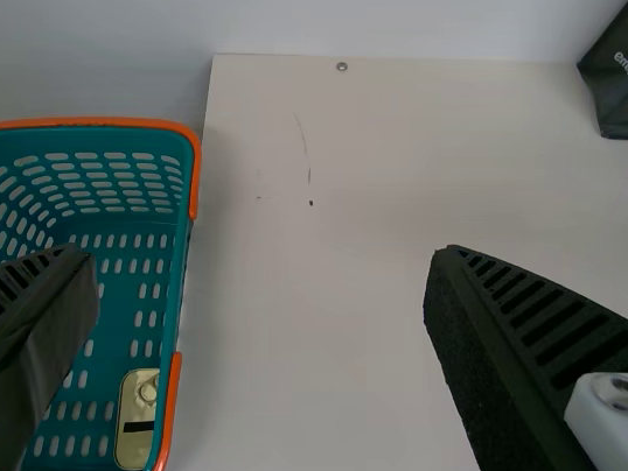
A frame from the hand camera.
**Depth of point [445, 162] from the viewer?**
53.6 cm

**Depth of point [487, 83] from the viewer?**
59.2 cm

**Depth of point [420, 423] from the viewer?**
41.6 cm

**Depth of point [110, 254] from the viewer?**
61.4 cm

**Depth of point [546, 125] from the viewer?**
56.9 cm

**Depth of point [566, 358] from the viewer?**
7.7 cm

